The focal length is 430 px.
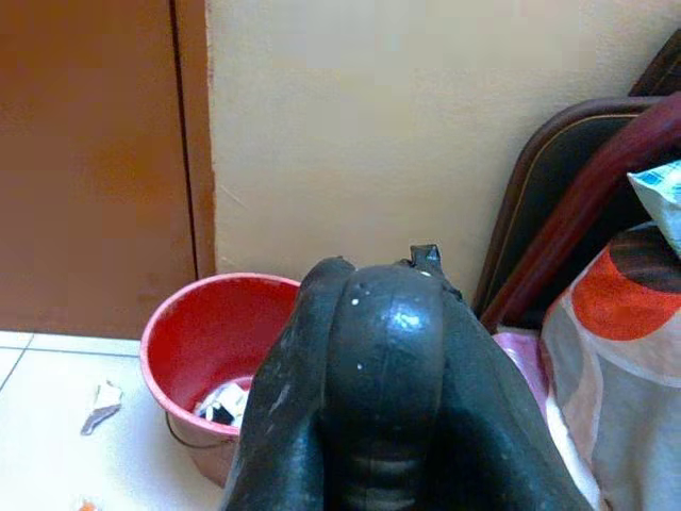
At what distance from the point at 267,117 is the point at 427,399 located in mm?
579

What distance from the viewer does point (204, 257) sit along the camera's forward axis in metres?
0.761

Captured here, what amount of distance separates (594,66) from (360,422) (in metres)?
0.635

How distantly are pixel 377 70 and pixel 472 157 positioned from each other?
19.1 centimetres

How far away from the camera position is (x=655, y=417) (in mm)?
427

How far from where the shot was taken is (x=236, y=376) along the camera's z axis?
2.788 feet

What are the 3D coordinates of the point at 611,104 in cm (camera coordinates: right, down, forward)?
(33.7, -17.9, 53.6)

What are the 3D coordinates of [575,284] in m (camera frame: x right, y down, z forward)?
(0.312, 0.048, 0.572)

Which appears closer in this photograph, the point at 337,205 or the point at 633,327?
the point at 633,327

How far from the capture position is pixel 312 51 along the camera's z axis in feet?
1.743

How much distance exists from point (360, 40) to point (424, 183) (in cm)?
22.8

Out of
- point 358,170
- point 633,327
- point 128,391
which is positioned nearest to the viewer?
point 633,327

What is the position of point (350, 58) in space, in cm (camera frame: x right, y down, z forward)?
(1.2, -23.7, 53.5)

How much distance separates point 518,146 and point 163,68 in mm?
491

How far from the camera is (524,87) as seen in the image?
0.561m

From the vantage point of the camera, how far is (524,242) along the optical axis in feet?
2.066

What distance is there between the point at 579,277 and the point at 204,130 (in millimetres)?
543

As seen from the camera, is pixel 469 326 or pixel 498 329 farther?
pixel 498 329

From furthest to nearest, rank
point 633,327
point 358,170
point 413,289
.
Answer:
point 358,170 > point 633,327 > point 413,289

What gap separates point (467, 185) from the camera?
0.661m

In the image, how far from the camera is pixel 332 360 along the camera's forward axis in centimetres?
5.8

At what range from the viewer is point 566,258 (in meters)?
0.574
